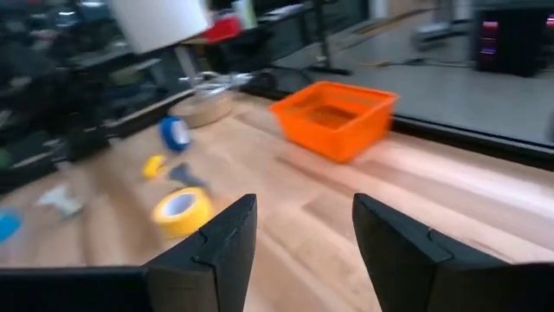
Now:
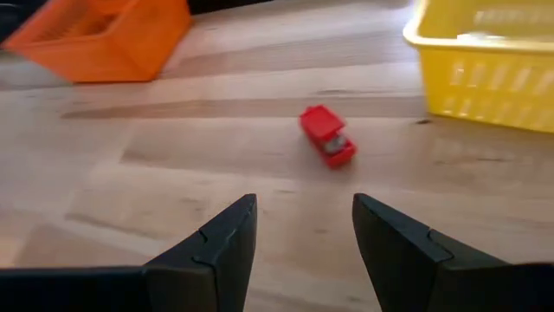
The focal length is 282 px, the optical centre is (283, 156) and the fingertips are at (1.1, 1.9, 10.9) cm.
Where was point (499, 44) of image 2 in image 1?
out of view
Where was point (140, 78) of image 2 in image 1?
[334, 157]
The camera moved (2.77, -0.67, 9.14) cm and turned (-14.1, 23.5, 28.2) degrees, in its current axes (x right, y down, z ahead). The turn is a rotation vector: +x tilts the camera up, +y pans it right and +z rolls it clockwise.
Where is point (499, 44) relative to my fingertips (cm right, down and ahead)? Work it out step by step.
In image 1: out of view, so can't triangulate
Estimated depth ≈ 9.6 cm
Right of the camera = (x − centre x) × depth / focal length = (499 − 283) × 9.6 / 282 = 7.4 cm
Down from the camera = (y − centre y) × depth / focal length = (44 − 156) × 9.6 / 282 = -3.8 cm
From the fingertips = (right, down, depth) − fingertips = (7.4, -3.8, 9.6) − (1.1, 1.9, 10.9) = (6.3, -5.7, -1.3) cm
Between the fingers? no
